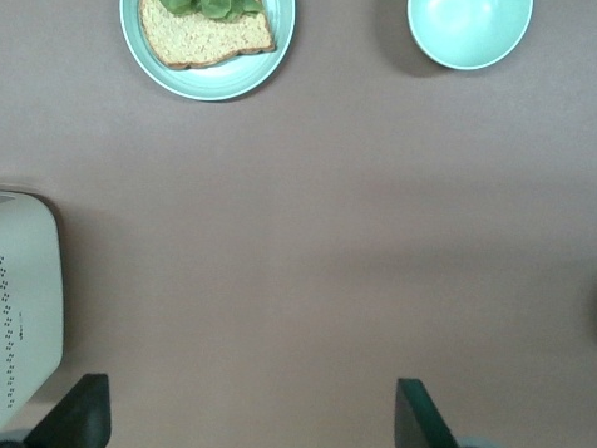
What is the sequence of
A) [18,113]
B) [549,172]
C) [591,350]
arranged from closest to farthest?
[18,113] < [549,172] < [591,350]

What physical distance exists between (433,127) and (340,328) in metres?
0.284

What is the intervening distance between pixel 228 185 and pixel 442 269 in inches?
11.65

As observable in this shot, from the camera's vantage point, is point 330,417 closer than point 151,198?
No

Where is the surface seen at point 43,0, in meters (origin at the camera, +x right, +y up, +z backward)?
(-0.299, 0.262, -0.555)

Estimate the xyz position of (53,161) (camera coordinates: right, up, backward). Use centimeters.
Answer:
(-30.5, 7.8, -59.3)

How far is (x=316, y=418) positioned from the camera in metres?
0.677

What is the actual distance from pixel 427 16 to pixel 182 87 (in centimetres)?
29.6

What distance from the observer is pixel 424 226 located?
2.055 ft

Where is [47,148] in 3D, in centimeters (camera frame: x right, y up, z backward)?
(-31.2, 9.3, -58.9)

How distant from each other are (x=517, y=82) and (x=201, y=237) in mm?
435

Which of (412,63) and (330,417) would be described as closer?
(412,63)

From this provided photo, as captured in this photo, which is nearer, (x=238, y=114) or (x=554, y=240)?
(x=238, y=114)

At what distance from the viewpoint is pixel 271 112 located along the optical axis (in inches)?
23.27

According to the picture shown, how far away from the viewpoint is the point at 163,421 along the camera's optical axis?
26.40 inches

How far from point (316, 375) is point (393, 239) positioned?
0.214m

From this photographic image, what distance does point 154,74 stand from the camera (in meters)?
0.555

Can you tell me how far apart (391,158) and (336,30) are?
16.7 cm

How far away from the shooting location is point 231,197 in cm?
61.0

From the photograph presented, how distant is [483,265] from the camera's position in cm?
64.0

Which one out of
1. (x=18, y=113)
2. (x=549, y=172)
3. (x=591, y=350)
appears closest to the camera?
(x=18, y=113)

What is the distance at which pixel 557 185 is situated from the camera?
2.040 ft

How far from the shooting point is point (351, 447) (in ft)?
2.255
